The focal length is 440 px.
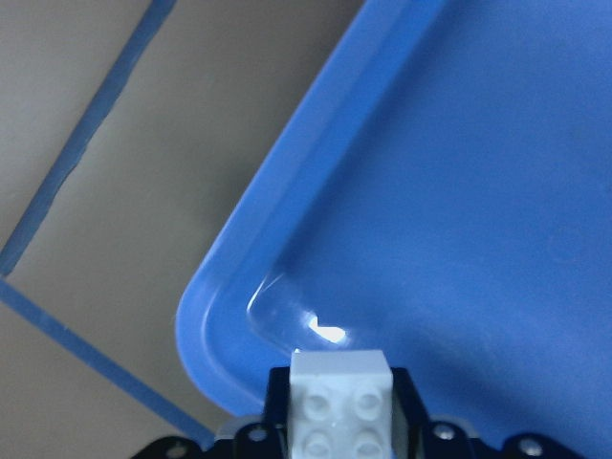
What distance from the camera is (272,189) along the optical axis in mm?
178

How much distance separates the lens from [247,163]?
21.1cm

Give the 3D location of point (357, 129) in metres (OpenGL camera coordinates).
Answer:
(0.022, 0.046, -0.200)

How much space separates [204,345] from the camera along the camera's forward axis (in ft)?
0.622

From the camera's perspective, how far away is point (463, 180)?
202 mm

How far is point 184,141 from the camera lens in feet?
0.695

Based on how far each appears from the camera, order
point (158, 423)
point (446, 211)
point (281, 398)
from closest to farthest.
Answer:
point (281, 398)
point (446, 211)
point (158, 423)

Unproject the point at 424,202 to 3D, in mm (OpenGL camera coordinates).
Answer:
(53, 13, -205)

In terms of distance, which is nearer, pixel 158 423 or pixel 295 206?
pixel 295 206

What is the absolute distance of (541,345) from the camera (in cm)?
20.8

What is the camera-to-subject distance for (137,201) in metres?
0.217

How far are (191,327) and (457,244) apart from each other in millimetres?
125

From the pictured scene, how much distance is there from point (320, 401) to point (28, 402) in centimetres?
18.6

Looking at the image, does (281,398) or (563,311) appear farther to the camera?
(563,311)

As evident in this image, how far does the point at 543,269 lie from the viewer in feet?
0.668

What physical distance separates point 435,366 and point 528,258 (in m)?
0.067

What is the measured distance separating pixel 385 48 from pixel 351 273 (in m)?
0.100

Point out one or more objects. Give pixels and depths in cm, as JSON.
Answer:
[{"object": "white block", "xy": [342, 401], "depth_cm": 13.8}]
